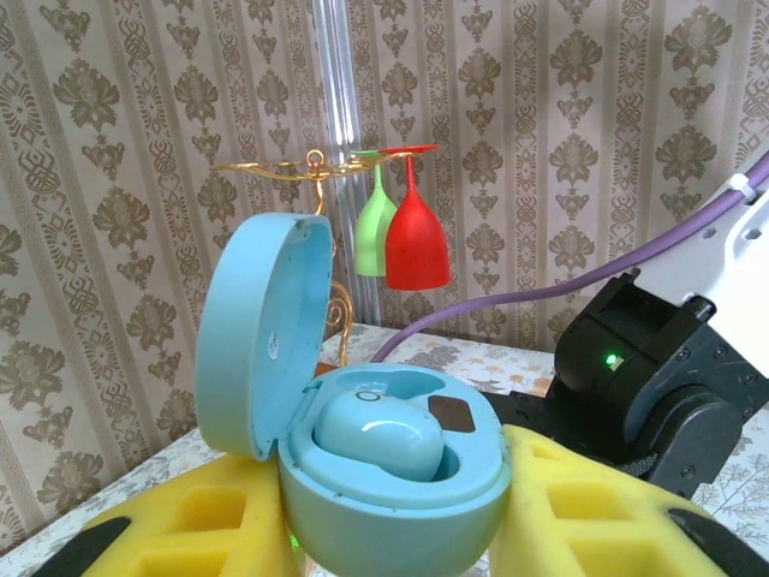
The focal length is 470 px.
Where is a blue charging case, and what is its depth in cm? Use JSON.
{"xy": [367, 522], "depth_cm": 6.2}
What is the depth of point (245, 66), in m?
0.69
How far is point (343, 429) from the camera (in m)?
0.07
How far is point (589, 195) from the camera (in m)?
0.69
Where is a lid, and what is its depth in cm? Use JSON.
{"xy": [242, 361], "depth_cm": 6.0}
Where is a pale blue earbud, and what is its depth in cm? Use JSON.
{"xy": [373, 427], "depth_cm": 7.2}
